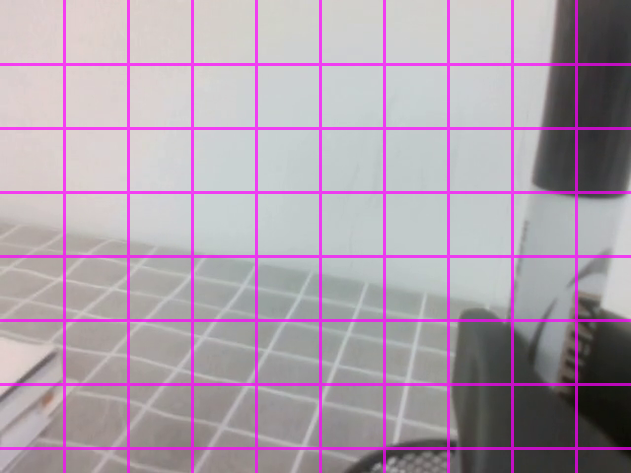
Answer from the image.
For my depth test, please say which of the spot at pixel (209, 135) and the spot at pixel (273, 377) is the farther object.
spot at pixel (209, 135)

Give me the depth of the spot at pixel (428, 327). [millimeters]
467

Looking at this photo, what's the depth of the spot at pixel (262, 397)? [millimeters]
386

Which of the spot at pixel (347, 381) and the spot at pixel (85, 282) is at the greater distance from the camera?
spot at pixel (85, 282)

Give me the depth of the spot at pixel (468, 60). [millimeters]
412

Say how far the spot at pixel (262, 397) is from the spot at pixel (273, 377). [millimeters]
22

